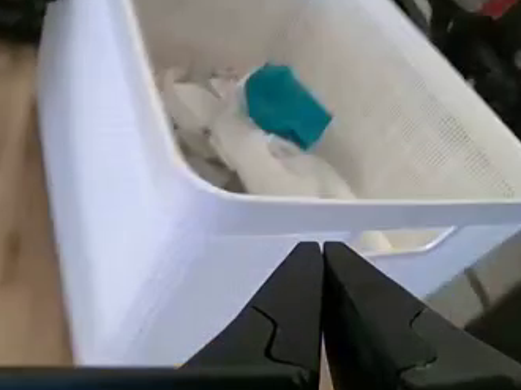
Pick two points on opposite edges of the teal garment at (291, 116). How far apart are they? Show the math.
Physical size ≈ 8.5 cm
Opposite edges: (254, 75), (315, 144)
Apparent size = √((315 - 254)² + (144 - 75)²) = 92 px
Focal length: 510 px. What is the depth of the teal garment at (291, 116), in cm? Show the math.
Depth = focal length × physical size / apparent size = 510 × 8.5 / 92 = 47.1 cm
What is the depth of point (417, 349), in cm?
6.2
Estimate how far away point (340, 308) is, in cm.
8.5
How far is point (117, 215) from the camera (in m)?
0.27
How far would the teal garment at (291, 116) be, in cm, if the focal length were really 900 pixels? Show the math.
Depth = focal length × physical size / apparent size = 900 × 8.5 / 92 = 83.2 cm
